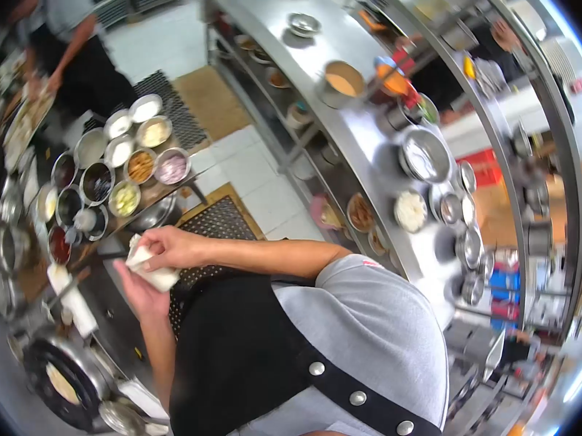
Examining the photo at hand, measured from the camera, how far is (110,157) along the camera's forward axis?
58.3cm

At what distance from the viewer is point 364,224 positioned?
45.22 inches

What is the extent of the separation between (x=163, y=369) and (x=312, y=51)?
120.7cm

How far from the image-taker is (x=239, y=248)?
38.1cm

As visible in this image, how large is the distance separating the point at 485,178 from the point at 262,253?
2.760m

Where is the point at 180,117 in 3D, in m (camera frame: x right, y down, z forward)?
(-0.836, -0.770, 1.436)

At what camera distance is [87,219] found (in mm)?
467

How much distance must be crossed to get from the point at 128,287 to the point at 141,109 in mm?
708

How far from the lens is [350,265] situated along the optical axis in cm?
33.6

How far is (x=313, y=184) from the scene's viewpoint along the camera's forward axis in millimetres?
1474

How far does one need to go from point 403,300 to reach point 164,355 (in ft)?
1.478

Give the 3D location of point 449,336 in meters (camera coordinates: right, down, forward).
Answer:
(1.652, 1.213, 1.636)

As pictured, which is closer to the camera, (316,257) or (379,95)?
(316,257)

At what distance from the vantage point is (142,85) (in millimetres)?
1367

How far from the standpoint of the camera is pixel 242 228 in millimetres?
1514

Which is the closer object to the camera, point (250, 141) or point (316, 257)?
point (316, 257)

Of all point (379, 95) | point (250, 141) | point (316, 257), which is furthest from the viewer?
point (250, 141)

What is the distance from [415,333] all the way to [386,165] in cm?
79.4

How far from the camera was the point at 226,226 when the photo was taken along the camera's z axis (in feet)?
4.952

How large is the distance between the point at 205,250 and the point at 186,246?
0.033m

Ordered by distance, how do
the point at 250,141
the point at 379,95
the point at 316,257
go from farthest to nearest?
the point at 250,141, the point at 379,95, the point at 316,257

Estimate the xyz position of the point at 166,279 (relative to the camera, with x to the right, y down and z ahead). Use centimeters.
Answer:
(-23.4, 11.8, 36.6)
